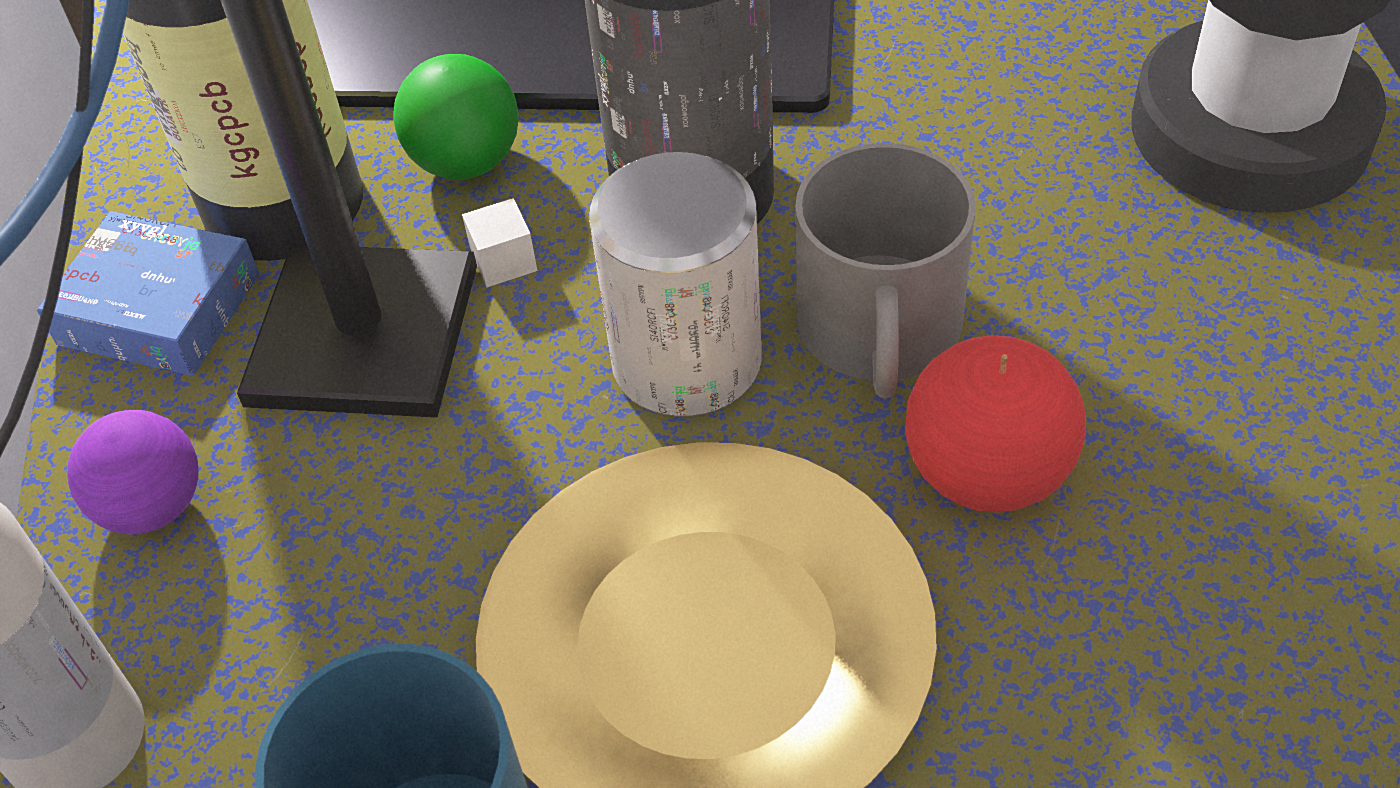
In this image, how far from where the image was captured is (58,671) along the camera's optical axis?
2.006ft

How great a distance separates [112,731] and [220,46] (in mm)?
312

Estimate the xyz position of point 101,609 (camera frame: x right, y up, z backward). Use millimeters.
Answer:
(-269, -97, -722)

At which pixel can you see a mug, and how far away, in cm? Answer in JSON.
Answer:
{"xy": [882, 227], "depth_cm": 81.0}

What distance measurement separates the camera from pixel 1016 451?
0.677 meters

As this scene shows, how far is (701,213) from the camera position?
703mm

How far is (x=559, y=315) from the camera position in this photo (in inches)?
32.19

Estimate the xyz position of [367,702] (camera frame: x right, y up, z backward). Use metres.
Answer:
(-0.125, -0.116, -0.603)

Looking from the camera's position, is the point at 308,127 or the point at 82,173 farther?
the point at 82,173

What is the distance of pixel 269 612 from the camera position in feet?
2.351

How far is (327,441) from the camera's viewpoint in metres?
0.775

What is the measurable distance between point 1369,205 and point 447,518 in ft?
1.636

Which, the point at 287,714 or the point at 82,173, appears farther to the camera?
the point at 82,173

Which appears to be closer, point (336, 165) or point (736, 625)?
point (736, 625)

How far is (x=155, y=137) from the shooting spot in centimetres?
92.0

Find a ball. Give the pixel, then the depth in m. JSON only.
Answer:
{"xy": [132, 472], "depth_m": 0.707}

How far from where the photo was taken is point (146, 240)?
2.715 feet

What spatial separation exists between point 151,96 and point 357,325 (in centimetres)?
15.0

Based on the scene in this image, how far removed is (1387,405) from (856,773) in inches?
12.61
